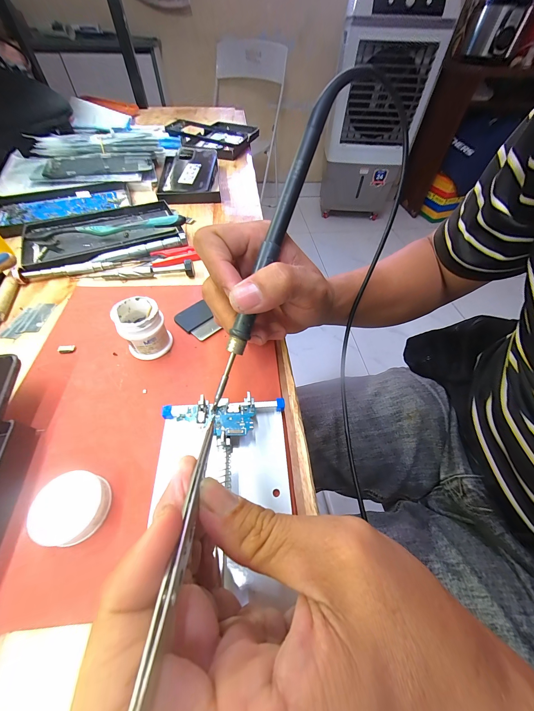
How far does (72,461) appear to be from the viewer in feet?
0.526

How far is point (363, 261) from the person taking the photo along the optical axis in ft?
5.633

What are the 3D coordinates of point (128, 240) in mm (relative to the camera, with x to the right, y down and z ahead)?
(-175, -146, 322)

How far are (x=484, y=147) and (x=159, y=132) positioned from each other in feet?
5.645

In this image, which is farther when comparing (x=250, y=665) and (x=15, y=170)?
(x=15, y=170)

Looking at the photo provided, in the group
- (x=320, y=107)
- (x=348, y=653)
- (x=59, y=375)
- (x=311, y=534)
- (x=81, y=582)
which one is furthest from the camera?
(x=59, y=375)

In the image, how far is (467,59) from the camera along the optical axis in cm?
117.1

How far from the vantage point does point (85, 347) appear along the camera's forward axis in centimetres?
21.3

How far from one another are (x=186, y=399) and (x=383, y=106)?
170.1cm

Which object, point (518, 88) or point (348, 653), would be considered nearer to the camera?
point (348, 653)

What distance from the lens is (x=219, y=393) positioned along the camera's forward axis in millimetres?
160

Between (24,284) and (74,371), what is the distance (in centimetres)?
14.9

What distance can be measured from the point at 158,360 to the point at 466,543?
35.6 cm

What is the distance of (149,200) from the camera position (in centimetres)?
42.1

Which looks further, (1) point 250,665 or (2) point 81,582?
(2) point 81,582

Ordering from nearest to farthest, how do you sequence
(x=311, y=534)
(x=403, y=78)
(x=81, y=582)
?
(x=311, y=534), (x=81, y=582), (x=403, y=78)

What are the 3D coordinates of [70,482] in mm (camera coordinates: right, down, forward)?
(-110, 71, 143)

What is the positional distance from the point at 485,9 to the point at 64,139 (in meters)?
1.775

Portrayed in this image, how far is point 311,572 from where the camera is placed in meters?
0.082

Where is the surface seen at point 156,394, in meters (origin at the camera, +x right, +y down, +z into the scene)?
(-0.083, 0.029, 0.191)

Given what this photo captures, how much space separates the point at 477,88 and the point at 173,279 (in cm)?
182.7

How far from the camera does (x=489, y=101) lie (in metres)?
1.227

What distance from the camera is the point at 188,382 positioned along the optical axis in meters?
0.199
